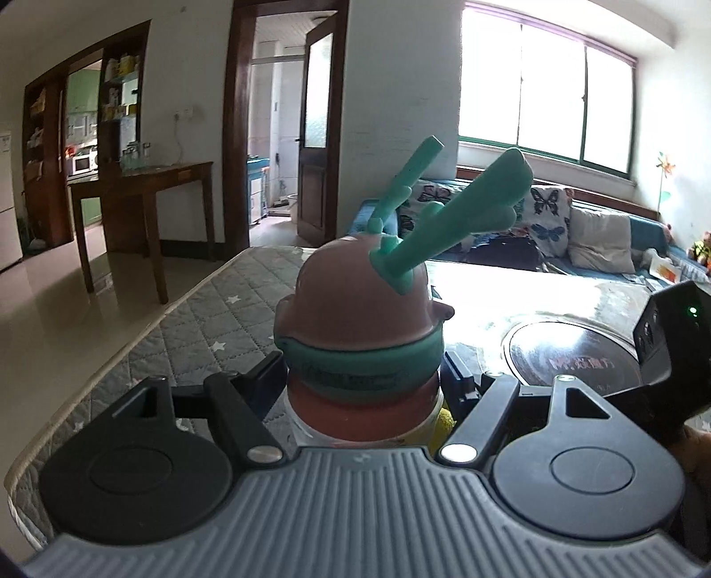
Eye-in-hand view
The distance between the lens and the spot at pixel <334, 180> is 221.4cm.
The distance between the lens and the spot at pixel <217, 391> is 8.5cm.
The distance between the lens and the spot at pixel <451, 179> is 201.8cm.
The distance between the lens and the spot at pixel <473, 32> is 217.9cm.
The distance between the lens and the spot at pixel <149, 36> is 179.7cm.
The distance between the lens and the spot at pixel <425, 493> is 4.9cm.
